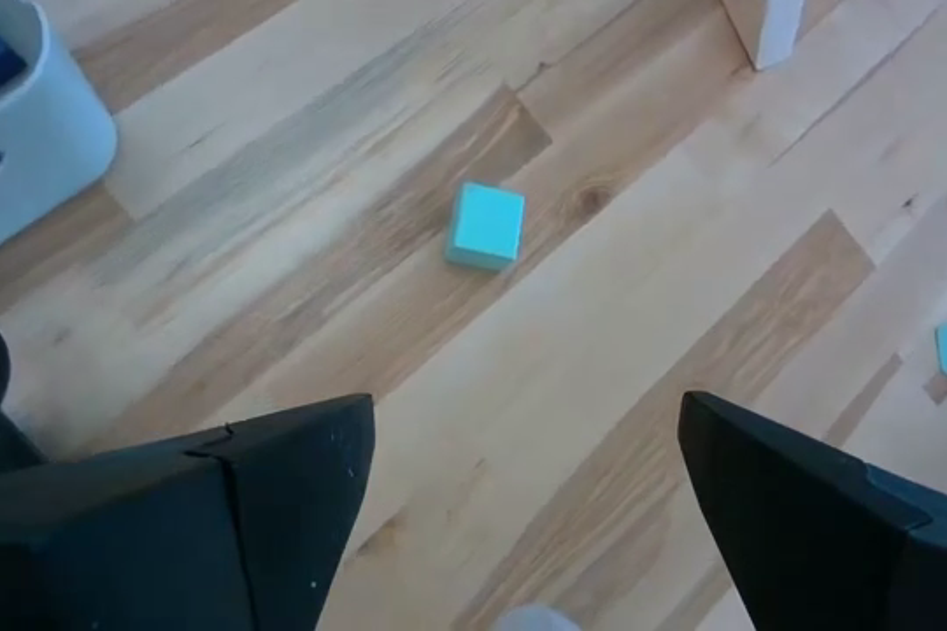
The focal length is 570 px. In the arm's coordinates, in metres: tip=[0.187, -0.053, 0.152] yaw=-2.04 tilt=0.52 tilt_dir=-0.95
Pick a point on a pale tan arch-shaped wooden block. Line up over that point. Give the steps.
Pale tan arch-shaped wooden block: at (768, 25)
Where the gripper would land: (408, 398)
Gap right in the picture ≈ 0.199 m
Gap up in the picture ≈ 0.207 m
Picture right, in the arm's axes = (cos(yaw), sin(yaw)) = (cos(-2.04), sin(-2.04)) = (-0.452, -0.892)
Picture up, in the arm's axes = (-sin(yaw), cos(yaw)) = (0.892, -0.452)
Move = gap right · picture right + gap up · picture up = 0.199 · (-0.452, -0.892) + 0.207 · (0.892, -0.452) = (0.095, -0.271) m
New position = tip + move = (0.187, -0.053) + (0.095, -0.271) = (0.282, -0.324) m
Distance to move = √(0.095² + (-0.271)²) = 0.287 m
Lined up before moving (within 0.02 m)? 0.287 ≥ 0.02, so no
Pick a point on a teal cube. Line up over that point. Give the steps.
Teal cube: at (483, 244)
Where the gripper would land: (408, 398)
Gap right in the picture ≈ 0.028 m
Gap up in the picture ≈ 0.068 m
Picture right, in the arm's axes = (cos(yaw), sin(yaw)) = (cos(-2.04), sin(-2.04)) = (-0.452, -0.892)
Picture up, in the arm's axes = (-sin(yaw), cos(yaw)) = (0.892, -0.452)
Move = gap right · picture right + gap up · picture up = 0.028 · (-0.452, -0.892) + 0.068 · (0.892, -0.452) = (0.048, -0.056) m
New position = tip + move = (0.187, -0.053) + (0.048, -0.056) = (0.235, -0.109) m
Distance to move = √(0.048² + (-0.056)²) = 0.074 m
Lined up before moving (within 0.02 m)? 0.074 ≥ 0.02, so no
